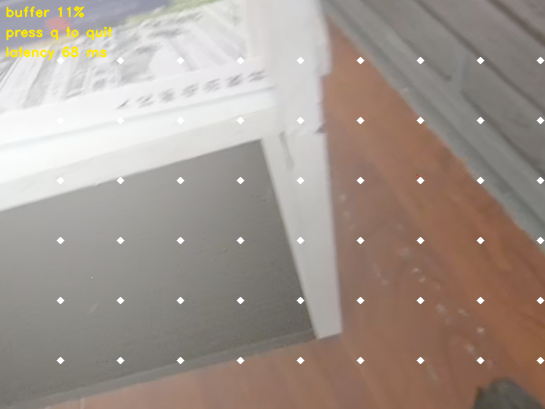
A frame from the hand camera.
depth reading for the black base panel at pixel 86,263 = 35.3 centimetres.
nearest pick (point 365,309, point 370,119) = Point 365,309.
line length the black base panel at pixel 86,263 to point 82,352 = 5.0 centimetres.
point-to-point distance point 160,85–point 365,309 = 21.3 centimetres.
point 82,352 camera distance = 32.9 centimetres.
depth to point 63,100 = 14.1 centimetres.
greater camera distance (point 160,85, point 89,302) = Point 89,302.
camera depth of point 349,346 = 31.5 centimetres.
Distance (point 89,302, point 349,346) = 15.0 centimetres.
